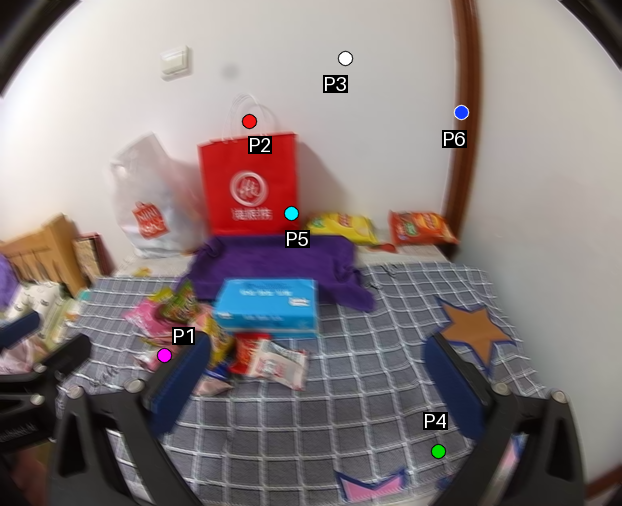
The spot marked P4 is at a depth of 19.0 cm.
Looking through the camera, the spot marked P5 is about 58.1 cm away.
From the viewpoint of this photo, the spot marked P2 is 56.2 cm away.
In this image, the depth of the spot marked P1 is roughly 26.0 cm.
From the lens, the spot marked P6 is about 51.3 cm away.
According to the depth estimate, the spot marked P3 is 47.9 cm from the camera.
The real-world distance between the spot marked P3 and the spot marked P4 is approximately 78.2 cm.
